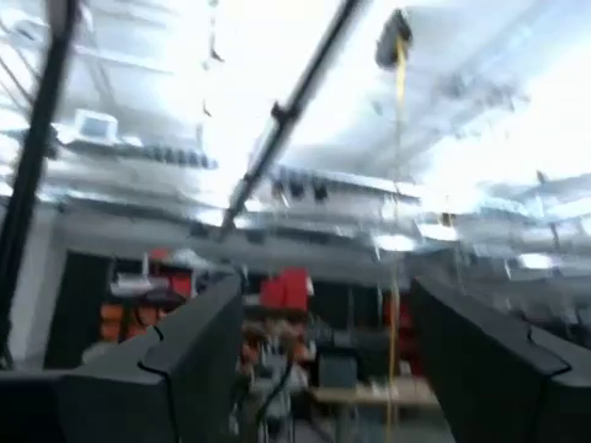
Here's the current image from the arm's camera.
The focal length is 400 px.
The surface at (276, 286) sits 2400 millimeters from the camera.
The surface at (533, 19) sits 2360 millimeters from the camera.
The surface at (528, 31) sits 2442 millimeters from the camera.
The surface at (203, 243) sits 5022 millimeters from the camera.
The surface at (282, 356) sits 2263 millimeters from the camera.
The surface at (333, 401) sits 2292 millimeters from the camera.
